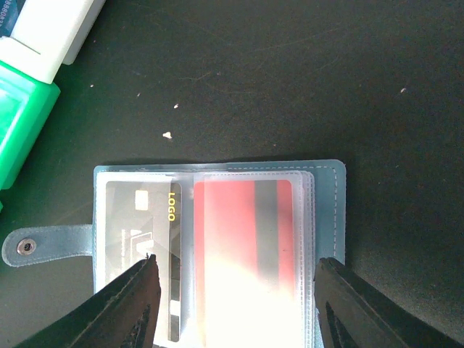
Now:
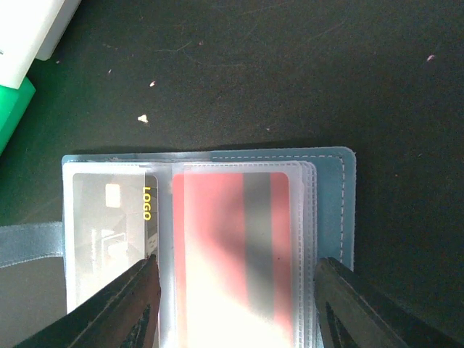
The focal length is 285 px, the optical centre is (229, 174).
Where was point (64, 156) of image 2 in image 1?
[96, 167]
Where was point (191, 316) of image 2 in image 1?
[208, 303]
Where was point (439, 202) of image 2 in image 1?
[413, 204]
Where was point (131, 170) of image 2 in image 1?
[158, 179]
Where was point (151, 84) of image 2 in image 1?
[175, 106]
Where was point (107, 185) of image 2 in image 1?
[137, 191]
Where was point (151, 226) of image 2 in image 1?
[174, 226]
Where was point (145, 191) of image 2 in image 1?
[170, 196]
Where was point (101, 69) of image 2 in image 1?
[130, 92]
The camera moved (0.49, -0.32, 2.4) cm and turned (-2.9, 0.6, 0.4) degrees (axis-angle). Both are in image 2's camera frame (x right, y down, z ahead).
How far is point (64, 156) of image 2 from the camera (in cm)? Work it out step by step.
Same point in image 1: (96, 167)
Lens distortion: small
Without the rotation = (96, 167) rotated by (2.9, -0.6, -0.4) degrees = (92, 153)
Shift in x = 92 - 64 = 28 px
Pixels from centre = 92 - 229 = -137 px
Depth = (focal length * move right - pixels from centre * move ahead) / shift = (285 * 0.49 - (-137) * 2.4) / 28 = (139.65 - (-328.8)) / 28 = 468.45 / 28 = 16.7 cm
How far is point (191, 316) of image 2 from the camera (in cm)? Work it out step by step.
Same point in image 1: (208, 303)
Lens distortion: small
Without the rotation = (208, 303) rotated by (2.9, -0.6, -0.4) degrees = (206, 286)
Shift in y = 286 - 316 = -30 px
Pixels from centre = 286 - 174 = 112 px
Depth = (focal length * move down - pixels from centre * move ahead) / shift = (285 * (-0.32) - 112 * 2.4) / (-30) = (-91.2 - 268.8) / (-30) = -360 / (-30) = 12.0 cm
